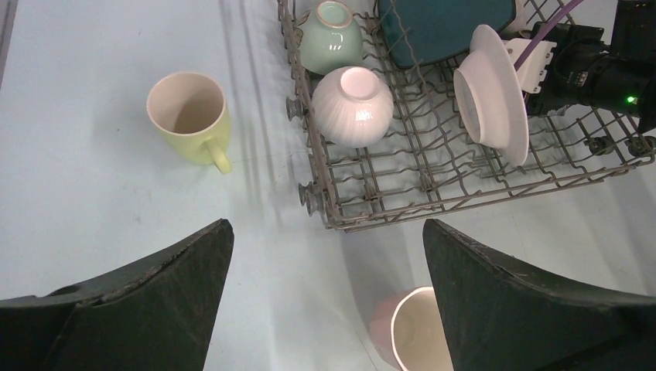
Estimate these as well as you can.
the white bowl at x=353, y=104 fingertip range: 305 millimetres.
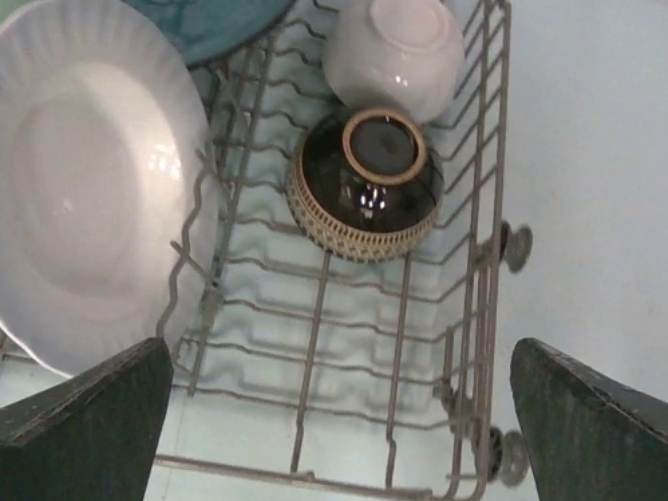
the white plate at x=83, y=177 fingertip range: 210 millimetres.
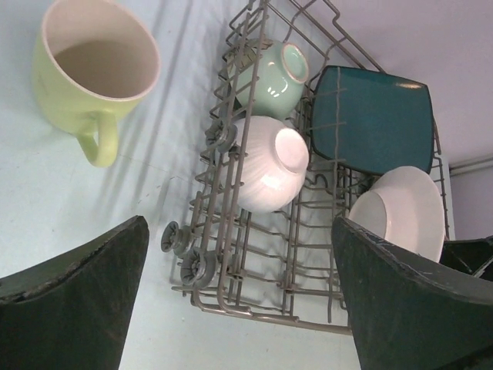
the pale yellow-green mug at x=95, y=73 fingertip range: 227 millimetres.
